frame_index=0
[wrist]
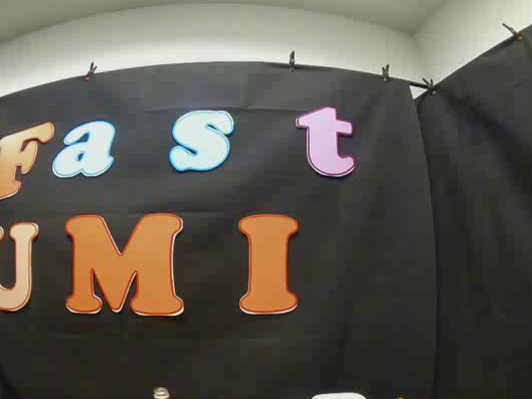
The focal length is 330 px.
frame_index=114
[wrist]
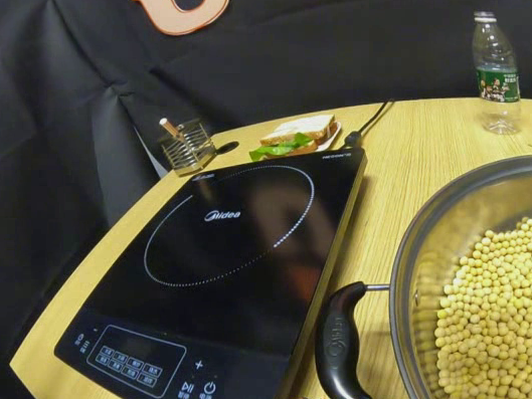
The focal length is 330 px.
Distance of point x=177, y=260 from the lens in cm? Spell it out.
twenty-nine centimetres
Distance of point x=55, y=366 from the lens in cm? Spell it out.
thirty centimetres
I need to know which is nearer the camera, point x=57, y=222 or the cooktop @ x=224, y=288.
the cooktop @ x=224, y=288
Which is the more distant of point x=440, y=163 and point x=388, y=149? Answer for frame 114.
point x=388, y=149
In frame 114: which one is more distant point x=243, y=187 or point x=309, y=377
point x=243, y=187
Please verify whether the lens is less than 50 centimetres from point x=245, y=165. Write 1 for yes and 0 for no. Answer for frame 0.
0
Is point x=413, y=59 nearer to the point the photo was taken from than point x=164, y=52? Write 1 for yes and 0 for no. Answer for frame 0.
0
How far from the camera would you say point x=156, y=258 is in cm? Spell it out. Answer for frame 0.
eighty-one centimetres
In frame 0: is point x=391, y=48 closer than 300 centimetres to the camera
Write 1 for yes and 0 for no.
1
